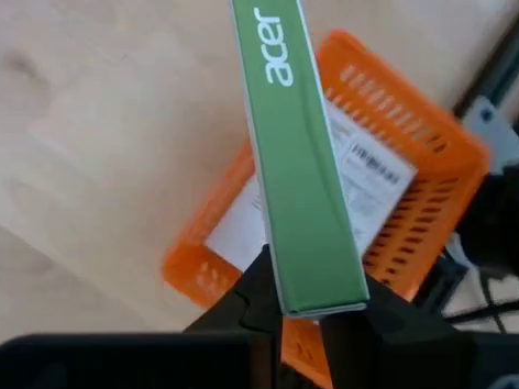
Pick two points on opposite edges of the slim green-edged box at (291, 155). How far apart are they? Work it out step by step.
Actual span ≈ 1.6 cm
Opposite edges: (256, 162), (331, 148)
Span in pixels = √((331 − 256)² + (162 − 148)²) = 76 px
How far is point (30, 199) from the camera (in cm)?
19.4
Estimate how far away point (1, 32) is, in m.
0.185
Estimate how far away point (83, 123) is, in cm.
20.2
